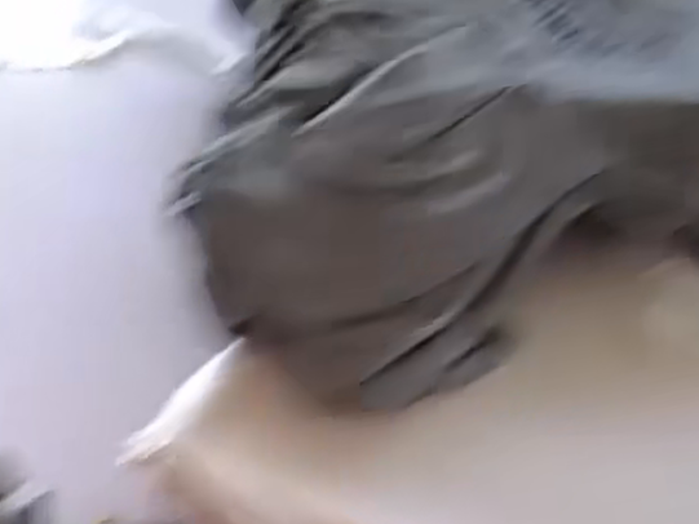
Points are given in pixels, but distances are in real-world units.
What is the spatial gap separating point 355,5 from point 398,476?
403mm

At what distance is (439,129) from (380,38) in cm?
11.2

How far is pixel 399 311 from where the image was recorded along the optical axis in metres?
0.78

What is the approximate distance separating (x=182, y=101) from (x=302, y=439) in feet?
2.26

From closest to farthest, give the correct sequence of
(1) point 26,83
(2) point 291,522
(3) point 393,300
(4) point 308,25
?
(2) point 291,522
(3) point 393,300
(4) point 308,25
(1) point 26,83

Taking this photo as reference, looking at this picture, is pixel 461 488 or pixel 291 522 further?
pixel 461 488

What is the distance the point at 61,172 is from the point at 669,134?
815 mm

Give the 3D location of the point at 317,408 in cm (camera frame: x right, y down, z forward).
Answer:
(-2.3, 11.1, 76.8)

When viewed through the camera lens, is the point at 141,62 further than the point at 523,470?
Yes

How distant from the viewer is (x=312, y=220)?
0.72 meters

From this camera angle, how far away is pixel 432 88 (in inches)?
31.72

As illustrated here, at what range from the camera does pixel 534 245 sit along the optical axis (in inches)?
32.21

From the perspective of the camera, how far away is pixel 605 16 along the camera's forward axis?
0.85 meters

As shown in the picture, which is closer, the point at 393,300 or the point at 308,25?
the point at 393,300

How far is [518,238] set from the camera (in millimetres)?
807

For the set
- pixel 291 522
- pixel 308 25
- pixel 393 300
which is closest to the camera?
pixel 291 522

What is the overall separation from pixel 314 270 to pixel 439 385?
5.64 inches

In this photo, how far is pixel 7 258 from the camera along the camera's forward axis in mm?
1315

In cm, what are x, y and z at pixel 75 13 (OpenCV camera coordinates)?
(-35.7, -32.8, 133.1)

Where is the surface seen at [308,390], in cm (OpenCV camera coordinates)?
(-3.0, 9.8, 76.8)

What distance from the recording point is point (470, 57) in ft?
2.71

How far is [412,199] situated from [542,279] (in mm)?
137

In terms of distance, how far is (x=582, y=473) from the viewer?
30.45 inches
